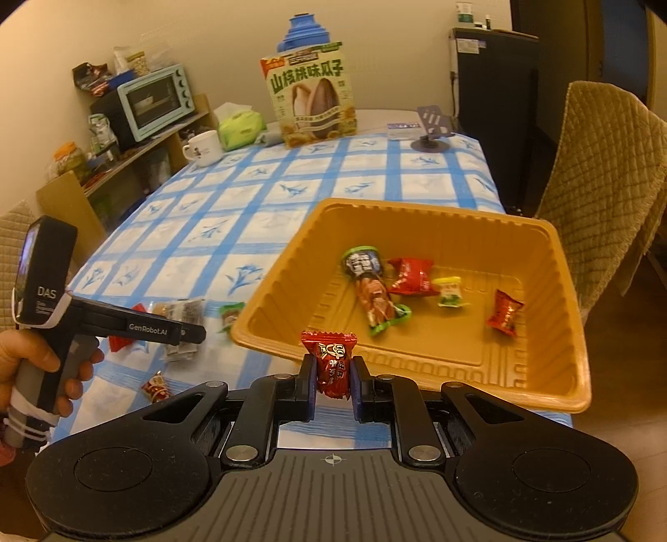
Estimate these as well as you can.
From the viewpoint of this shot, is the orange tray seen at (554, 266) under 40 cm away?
Yes

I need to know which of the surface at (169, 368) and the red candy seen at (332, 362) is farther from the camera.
The surface at (169, 368) is further.

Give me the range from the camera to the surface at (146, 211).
63.7 cm from the camera.

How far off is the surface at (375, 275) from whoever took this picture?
The surface at (375, 275) sits about 32.2 cm away.

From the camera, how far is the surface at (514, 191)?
About 101.6 cm from the camera.

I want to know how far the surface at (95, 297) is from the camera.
The camera is 42.6 cm from the surface at (95, 297).

